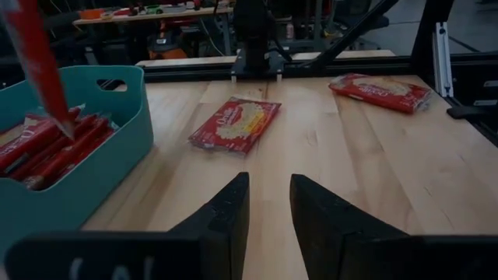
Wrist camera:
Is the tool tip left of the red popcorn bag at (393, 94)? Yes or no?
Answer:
yes
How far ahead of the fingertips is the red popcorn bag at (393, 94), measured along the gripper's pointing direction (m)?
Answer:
That'd be 0.364 meters.
